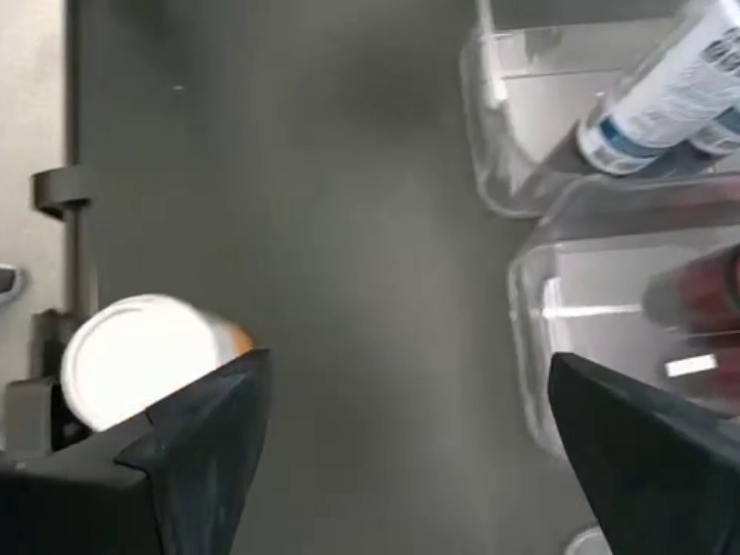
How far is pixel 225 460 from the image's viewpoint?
3.11 inches

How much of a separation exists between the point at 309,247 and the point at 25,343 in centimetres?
113.1

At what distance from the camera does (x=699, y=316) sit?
351 mm

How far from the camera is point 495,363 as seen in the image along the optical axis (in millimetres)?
342

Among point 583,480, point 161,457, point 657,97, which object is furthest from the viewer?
point 657,97

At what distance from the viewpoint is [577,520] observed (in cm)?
32.5

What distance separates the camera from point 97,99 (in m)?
0.370

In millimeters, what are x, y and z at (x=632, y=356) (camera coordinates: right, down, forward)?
(182, 55, 345)

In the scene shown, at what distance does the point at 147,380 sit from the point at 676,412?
20.5 cm

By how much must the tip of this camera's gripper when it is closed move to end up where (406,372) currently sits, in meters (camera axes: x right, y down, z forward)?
(0.015, 0.046, 0.231)

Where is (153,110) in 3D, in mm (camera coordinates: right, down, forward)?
(-162, -125, 370)

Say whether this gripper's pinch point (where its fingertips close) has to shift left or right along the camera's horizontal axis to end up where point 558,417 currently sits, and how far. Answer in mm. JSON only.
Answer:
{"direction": "right", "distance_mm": 29}

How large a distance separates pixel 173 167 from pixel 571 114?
298mm

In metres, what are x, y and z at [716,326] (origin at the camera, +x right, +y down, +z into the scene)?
(0.243, 0.034, 0.350)

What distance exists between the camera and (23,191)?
1.229 metres

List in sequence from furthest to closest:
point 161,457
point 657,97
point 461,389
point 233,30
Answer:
point 233,30 > point 461,389 > point 657,97 > point 161,457

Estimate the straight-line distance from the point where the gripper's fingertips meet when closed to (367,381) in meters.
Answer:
0.235

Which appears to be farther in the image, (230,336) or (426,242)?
(426,242)

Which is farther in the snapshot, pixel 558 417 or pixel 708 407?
pixel 708 407

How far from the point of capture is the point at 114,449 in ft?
0.201

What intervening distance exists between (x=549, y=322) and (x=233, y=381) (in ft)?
0.989

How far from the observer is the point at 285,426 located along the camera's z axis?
1.090 feet

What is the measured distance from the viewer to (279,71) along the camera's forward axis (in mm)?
379

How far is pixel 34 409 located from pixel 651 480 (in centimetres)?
32.2

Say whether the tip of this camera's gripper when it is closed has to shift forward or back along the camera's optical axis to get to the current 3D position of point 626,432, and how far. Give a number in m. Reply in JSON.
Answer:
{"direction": "back", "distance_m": 0.029}

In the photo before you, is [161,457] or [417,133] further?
[417,133]

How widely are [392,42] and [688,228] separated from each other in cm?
26.0
